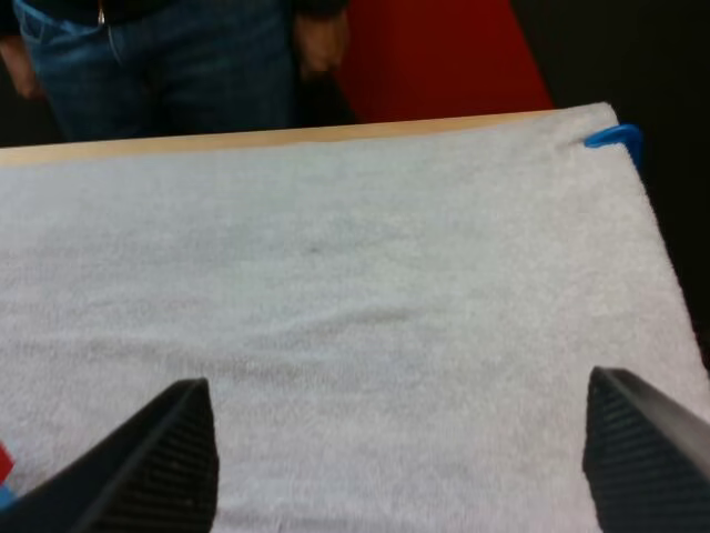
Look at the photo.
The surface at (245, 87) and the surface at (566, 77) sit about 485 mm from each other.
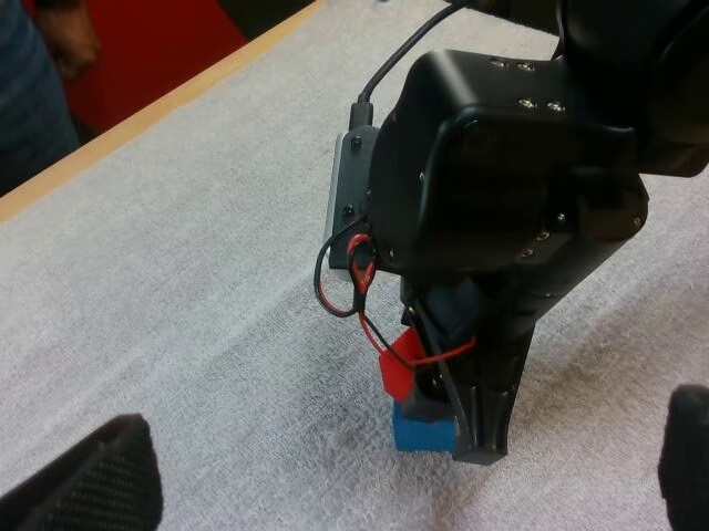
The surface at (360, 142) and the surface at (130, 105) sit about 884 mm from each other.
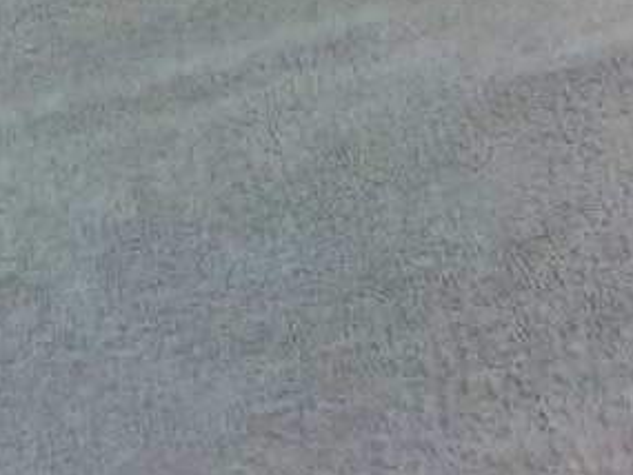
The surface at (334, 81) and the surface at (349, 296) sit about 101 mm from each other.
